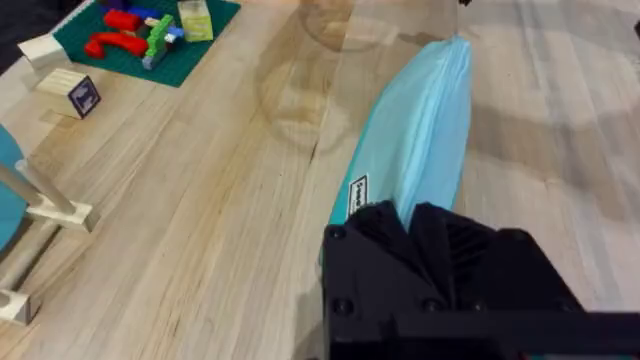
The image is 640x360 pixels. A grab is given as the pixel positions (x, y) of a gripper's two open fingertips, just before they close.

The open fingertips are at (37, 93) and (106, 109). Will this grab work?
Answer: Yes

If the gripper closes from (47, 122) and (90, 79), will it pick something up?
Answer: Yes

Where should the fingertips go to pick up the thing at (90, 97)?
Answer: [[53, 128], [92, 77]]

